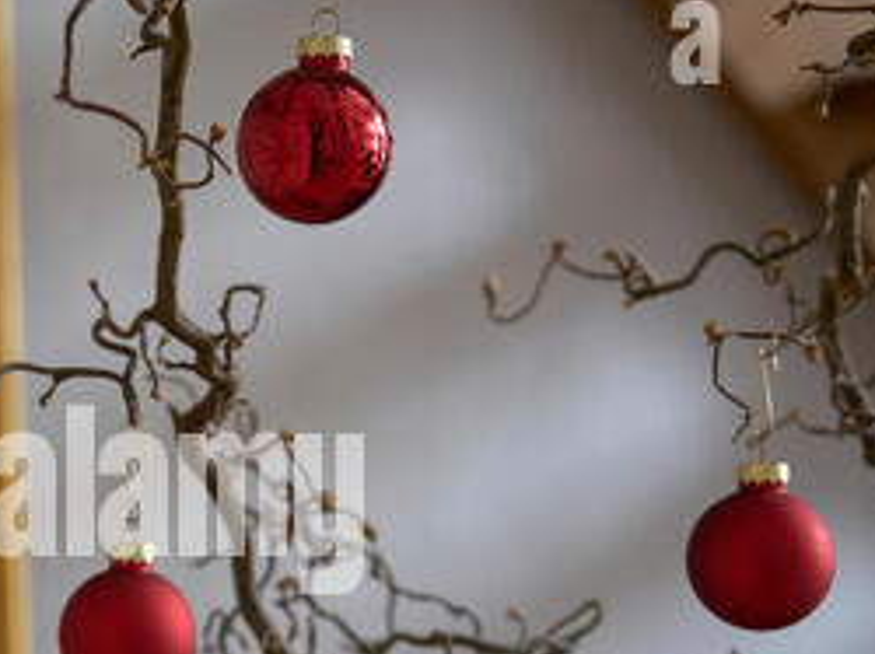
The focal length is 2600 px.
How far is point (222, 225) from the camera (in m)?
1.211
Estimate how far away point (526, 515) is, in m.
1.241
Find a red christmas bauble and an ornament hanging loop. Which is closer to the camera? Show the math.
Red christmas bauble: at (316, 138), depth: about 97.4 cm
Ornament hanging loop: at (768, 400), depth: about 107.7 cm
Depths: 97.4 < 107.7
Closer to the camera: red christmas bauble
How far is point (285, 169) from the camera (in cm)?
97.9
